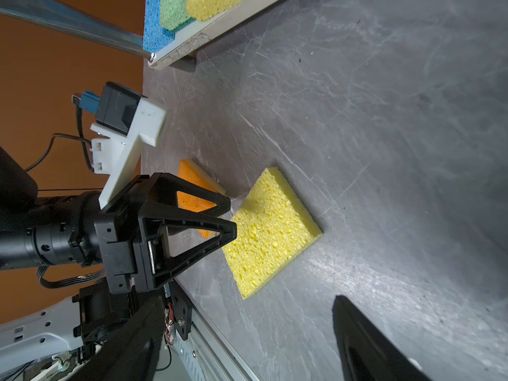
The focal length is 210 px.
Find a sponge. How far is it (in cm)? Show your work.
Pixel: (270, 227)
Opposite edges: (239, 208), (287, 264)
Size in pixels = sqrt((287 - 239)^2 + (264 - 208)^2) = 74 px
Real size: about 7.7 cm
Distance = focal length * real size / size in pixels = 210 * 7.7 / 74 = 21.9 cm
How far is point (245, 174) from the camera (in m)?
0.259
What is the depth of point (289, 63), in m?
0.207
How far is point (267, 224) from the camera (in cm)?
20.9
